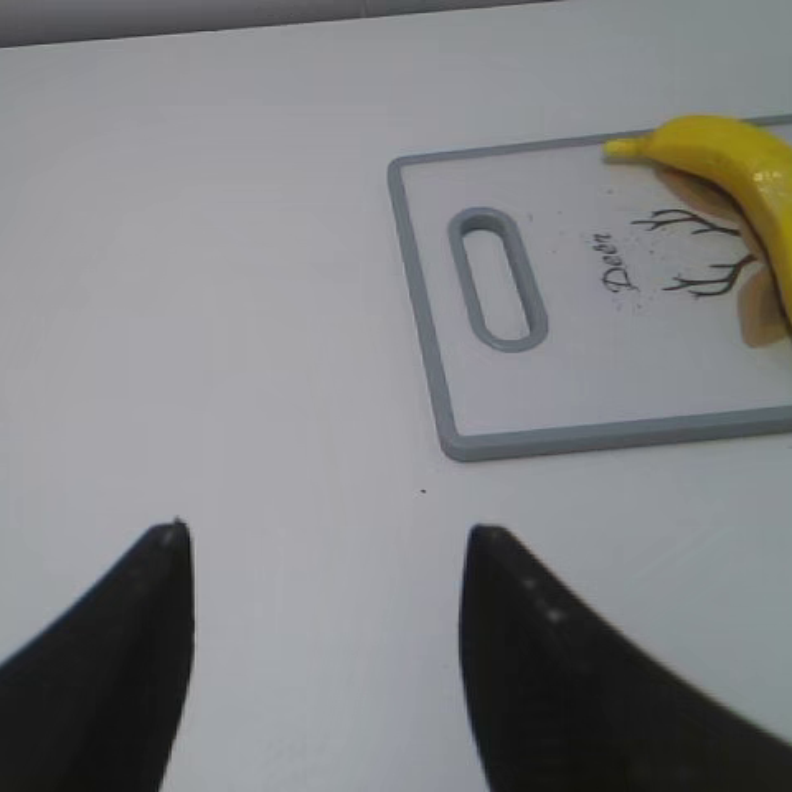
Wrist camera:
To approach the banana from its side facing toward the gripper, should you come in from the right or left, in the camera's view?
left
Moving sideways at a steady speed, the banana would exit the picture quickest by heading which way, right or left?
right
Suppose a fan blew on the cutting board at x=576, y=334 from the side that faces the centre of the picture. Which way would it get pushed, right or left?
right
